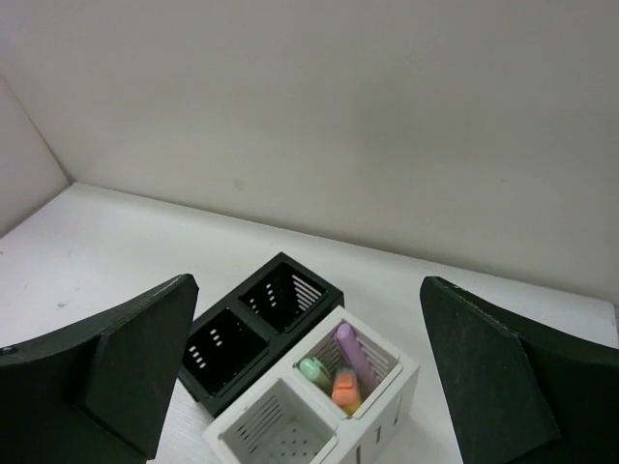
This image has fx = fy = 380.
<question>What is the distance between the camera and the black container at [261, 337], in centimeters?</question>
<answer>Close to 40.3 centimeters.</answer>
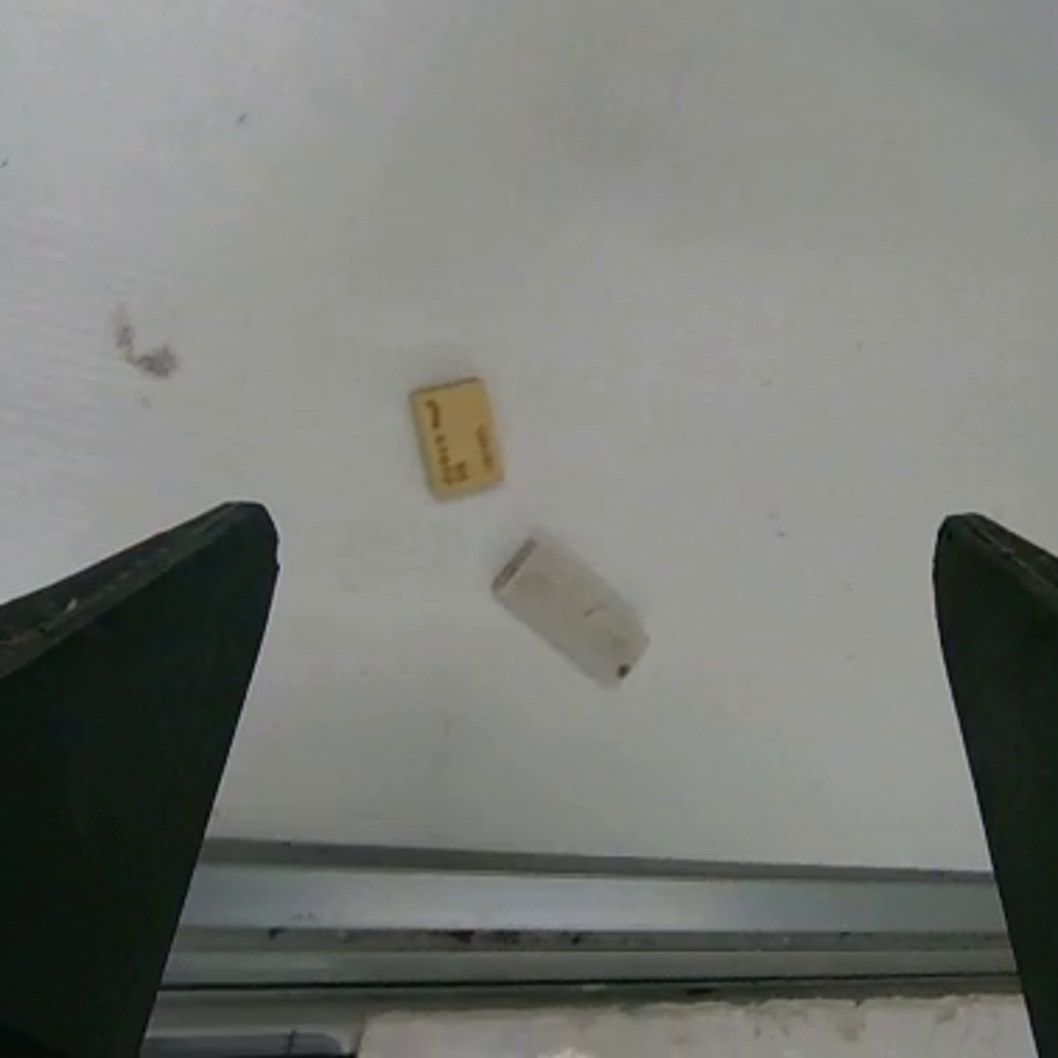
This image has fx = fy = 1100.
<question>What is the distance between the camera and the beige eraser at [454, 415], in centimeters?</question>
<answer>Close to 32.9 centimeters.</answer>
